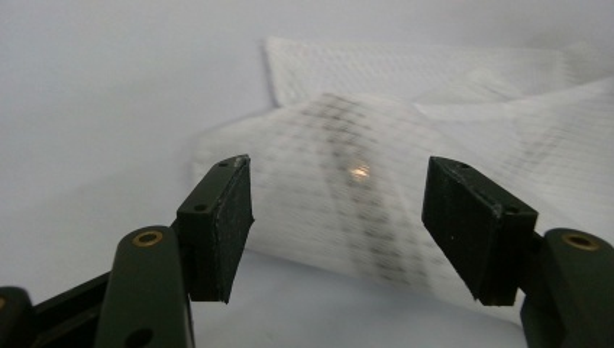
[request] What's the z-distance of pixel (400,42) from the camera?
1. 43.8 inches
2. 9.4 inches
3. 20.3 inches
[reply] 2
[request] Identify whichever of pixel (500,132) and pixel (215,226) lies farther from the camera.
1. pixel (215,226)
2. pixel (500,132)
[reply] 2
[request] Compute the norm of the vector from pixel (91,84) to pixel (215,226).
1. 1.3 inches
2. 2.8 inches
3. 5.9 inches
[reply] 3
[request] Looking at this photo, what's the depth of pixel (18,218)?
1. 5.4 inches
2. 2.5 inches
3. 1.2 inches
[reply] 1
